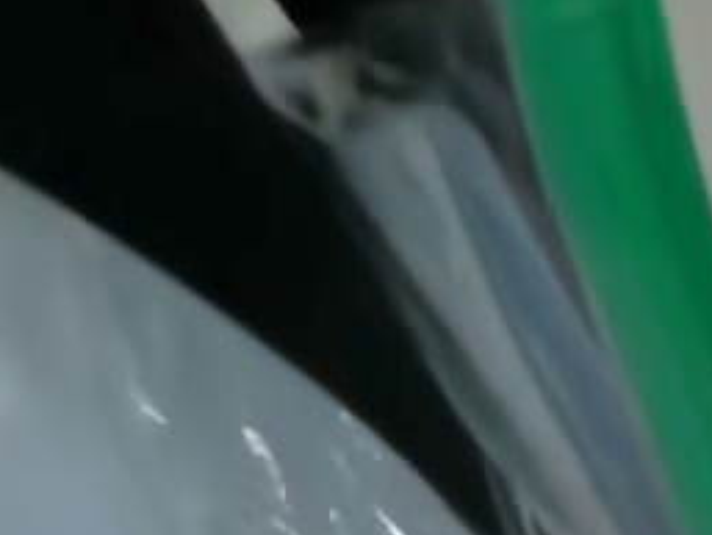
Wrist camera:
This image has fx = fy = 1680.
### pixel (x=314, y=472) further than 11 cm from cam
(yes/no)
Yes.

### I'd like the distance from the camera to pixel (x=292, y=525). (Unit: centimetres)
It's 25.9 cm away.

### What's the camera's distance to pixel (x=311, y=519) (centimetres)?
I'd estimate 25.9 cm.

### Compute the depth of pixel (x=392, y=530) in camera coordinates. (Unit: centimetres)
Maybe 25.6 cm.

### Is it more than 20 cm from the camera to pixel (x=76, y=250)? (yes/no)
Yes.

